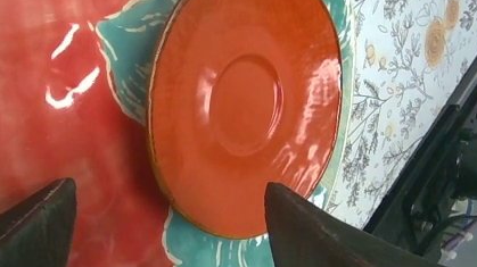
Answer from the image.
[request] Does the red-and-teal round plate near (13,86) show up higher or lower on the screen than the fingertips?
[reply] higher
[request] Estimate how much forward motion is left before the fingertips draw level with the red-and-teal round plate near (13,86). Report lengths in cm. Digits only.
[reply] 1.7
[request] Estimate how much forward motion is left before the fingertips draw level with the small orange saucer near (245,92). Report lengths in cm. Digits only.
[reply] 5.5
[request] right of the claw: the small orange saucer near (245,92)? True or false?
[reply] true
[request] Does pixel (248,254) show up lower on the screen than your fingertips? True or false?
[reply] true
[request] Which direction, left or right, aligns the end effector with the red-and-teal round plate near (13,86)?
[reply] left
